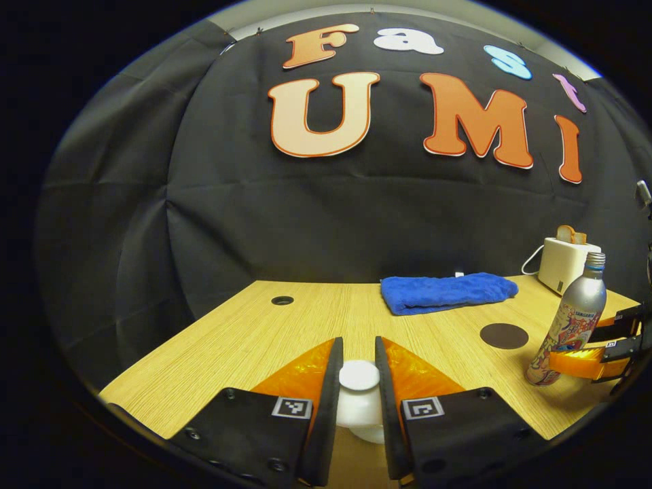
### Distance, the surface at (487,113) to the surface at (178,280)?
Straight line: 1.075 m.

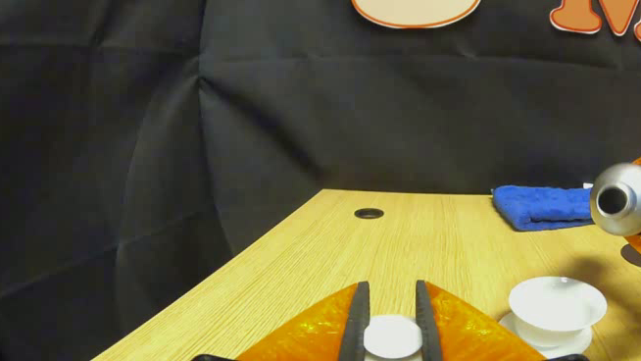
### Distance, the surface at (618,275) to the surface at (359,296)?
Straight line: 0.362 m.

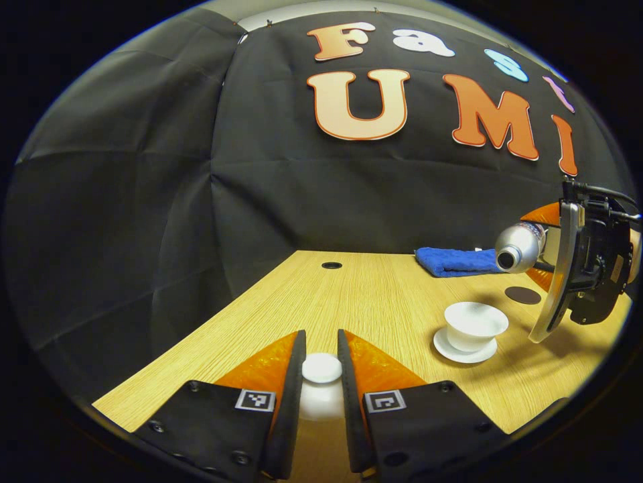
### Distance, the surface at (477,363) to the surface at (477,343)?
Straight line: 0.036 m.

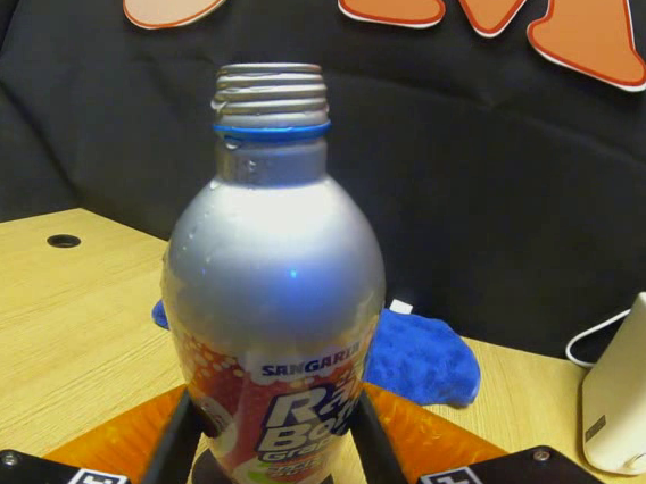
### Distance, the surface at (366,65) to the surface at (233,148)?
Straight line: 0.331 m.

